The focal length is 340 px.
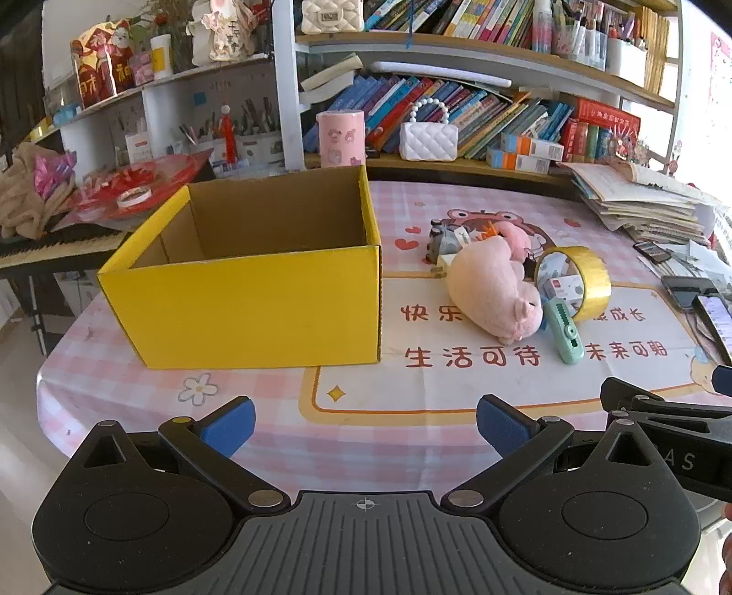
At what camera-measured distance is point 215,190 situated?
39.0cm

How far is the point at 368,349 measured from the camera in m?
0.30

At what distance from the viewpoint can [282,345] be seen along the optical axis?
28.7cm

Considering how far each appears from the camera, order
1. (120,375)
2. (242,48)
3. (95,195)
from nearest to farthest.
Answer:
(120,375)
(242,48)
(95,195)

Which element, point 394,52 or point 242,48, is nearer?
point 242,48

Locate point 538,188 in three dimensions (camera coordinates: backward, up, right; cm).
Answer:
(-69.8, 30.3, 40.7)

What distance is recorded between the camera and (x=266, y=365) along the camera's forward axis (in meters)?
0.30

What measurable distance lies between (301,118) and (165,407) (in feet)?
2.29

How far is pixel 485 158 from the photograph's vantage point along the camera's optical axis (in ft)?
2.36

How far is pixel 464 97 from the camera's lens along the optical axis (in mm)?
638

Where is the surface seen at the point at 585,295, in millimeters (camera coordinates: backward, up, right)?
(-291, 21, 219)

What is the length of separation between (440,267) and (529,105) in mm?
573

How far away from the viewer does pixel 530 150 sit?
64.9 cm

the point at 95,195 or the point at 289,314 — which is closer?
the point at 289,314

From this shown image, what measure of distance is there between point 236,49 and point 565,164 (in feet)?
2.48

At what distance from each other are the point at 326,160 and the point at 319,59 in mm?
379

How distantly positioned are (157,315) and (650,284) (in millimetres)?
656

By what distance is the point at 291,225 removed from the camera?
1.448 feet

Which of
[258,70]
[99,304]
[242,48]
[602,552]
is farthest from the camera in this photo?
[258,70]

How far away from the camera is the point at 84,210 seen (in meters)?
0.54

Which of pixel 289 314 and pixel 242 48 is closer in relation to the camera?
pixel 289 314

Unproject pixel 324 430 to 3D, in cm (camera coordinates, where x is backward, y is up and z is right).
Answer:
(-25.8, -9.0, -3.4)

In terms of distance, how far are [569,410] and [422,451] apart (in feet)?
0.46
